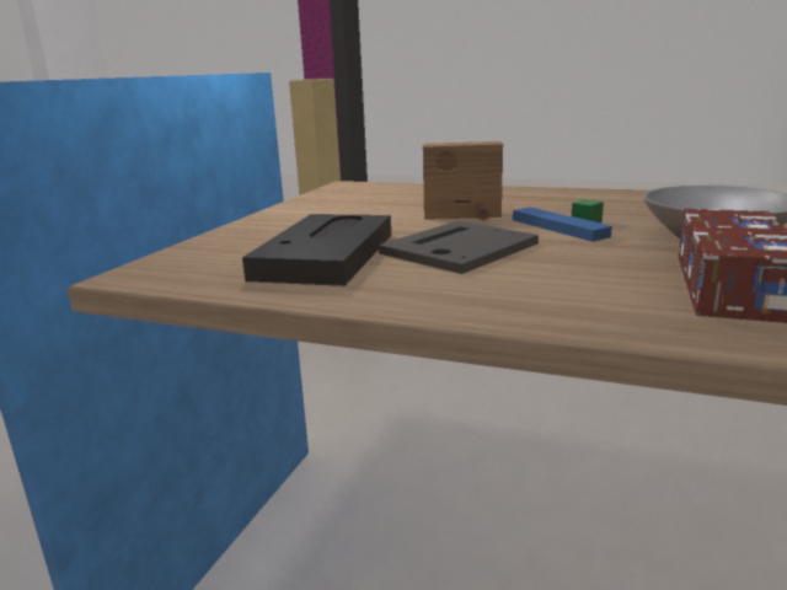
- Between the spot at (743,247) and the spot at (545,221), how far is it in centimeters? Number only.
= 31.9
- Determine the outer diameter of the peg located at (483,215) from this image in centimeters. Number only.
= 1.6
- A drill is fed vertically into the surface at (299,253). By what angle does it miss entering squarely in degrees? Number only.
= 1
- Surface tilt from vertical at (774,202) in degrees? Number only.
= 33
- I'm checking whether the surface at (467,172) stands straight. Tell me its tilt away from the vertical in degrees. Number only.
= 0
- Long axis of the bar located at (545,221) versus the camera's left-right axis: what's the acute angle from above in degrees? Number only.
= 59
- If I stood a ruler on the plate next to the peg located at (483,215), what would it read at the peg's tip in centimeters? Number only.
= 4.9
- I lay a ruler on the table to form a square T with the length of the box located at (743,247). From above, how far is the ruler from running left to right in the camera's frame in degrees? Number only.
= 20
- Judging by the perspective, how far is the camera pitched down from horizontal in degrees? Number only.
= 20
